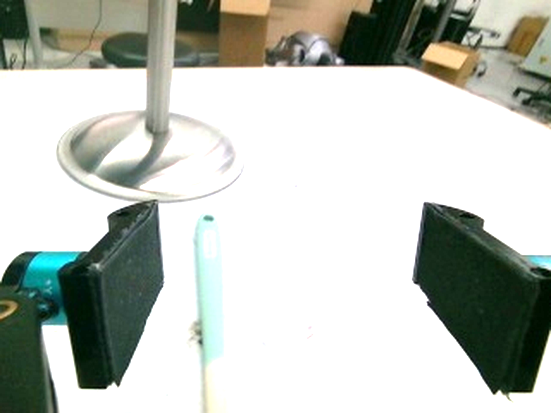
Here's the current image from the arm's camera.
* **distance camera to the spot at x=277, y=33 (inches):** 115.3
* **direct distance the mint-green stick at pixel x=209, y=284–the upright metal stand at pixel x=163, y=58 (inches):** 6.4
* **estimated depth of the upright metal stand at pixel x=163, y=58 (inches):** 10.2
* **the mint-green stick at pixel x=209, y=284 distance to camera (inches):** 7.9
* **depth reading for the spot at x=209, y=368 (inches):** 6.5
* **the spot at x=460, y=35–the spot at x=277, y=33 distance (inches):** 74.1
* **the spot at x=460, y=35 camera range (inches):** 142.7
